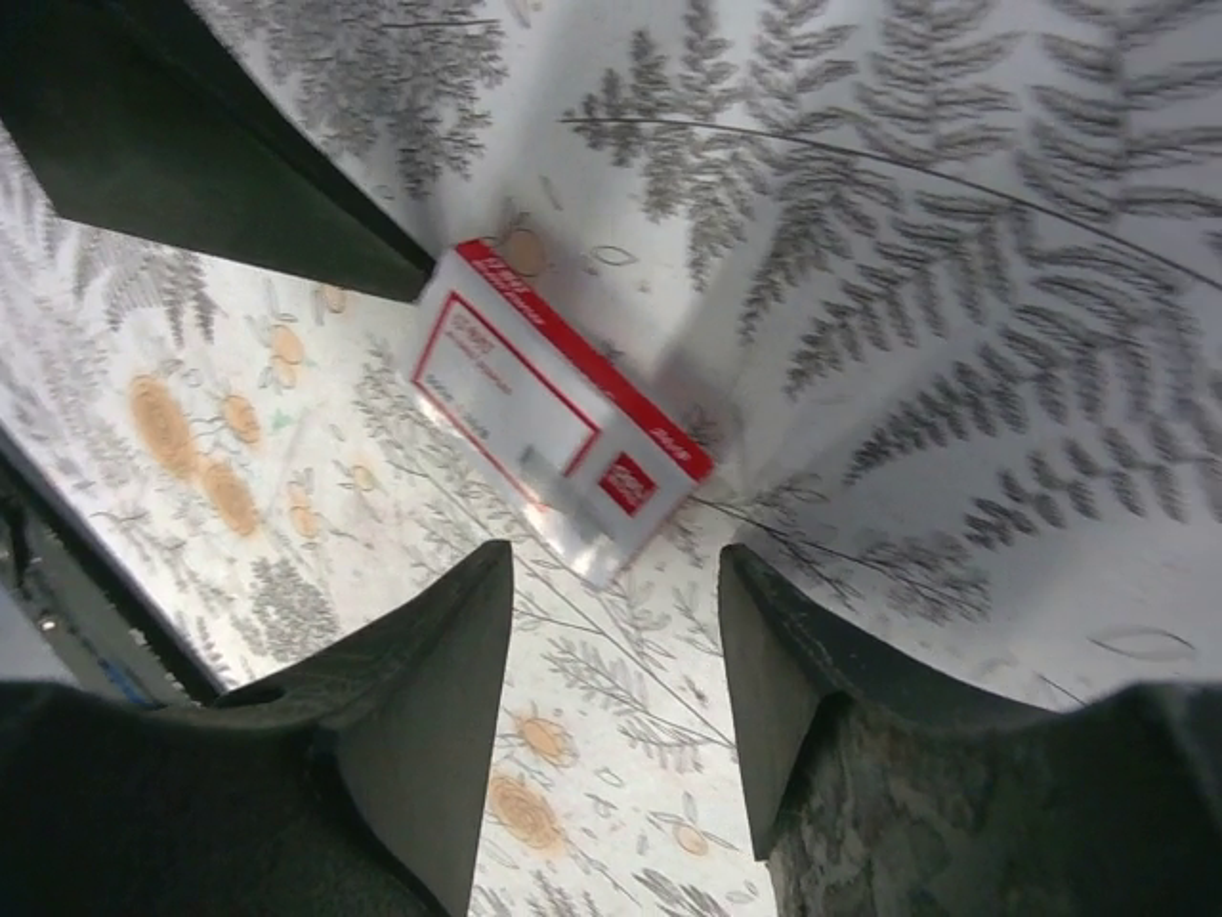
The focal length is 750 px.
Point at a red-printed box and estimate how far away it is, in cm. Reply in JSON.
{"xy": [569, 440], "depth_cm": 14.8}
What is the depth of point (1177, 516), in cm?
10.6
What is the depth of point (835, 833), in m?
0.07
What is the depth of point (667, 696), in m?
0.18
